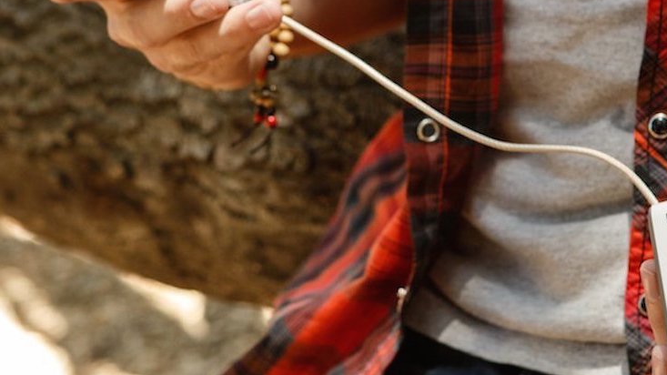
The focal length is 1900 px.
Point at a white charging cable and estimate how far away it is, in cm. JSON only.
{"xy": [456, 125], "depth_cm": 85.8}
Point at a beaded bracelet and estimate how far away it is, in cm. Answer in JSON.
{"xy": [275, 52], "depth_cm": 96.6}
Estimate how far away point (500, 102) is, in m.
0.962
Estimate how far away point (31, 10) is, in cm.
132.0
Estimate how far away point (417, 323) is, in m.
0.985
